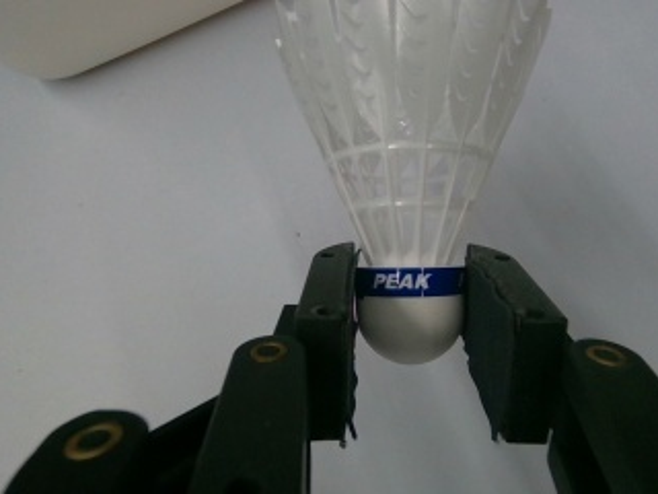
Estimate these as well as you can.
Input: What's the distance from my viewpoint to the spot at (x=149, y=81) (mm)?
Output: 226mm
Input: Find the real distance, not the image one, between the spot at (x=640, y=81) and the spot at (x=260, y=118). Answer in mm.
Output: 161mm
Input: Estimate the distance from the camera to the spot at (x=504, y=344). Answer in mm.
Output: 74mm
Input: At what distance from the camera does the spot at (x=640, y=81) appear (mm)?
Output: 171mm
